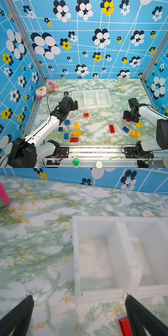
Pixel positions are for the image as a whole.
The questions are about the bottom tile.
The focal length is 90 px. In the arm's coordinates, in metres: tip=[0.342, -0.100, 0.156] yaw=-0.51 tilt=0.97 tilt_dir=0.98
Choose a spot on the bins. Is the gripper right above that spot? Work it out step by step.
Bins: pixel (76, 255)
Going straight down, the gripper lands at: (70, 300)
Gap right in the picture ≈ 0.007 m
Gap up in the picture ≈ 0.076 m
Picture right, in the arm's axes = (cos(yaw), sin(yaw)) = (cos(-0.51), sin(-0.51)) = (0.873, -0.488)
Picture up, in the arm's axes = (-sin(yaw), cos(yaw)) = (0.488, 0.873)
Move = gap right · picture right + gap up · picture up = 0.007 · (0.873, -0.488) + 0.076 · (0.488, 0.873) = (0.043, 0.063) m
New position = tip + move = (0.342, -0.100) + (0.043, 0.063) = (0.385, -0.037) m
Length of the move = √(0.043² + 0.063²) = 0.076 m
Lined up (within 0.02 m)? 0.076 ≥ 0.02, so no
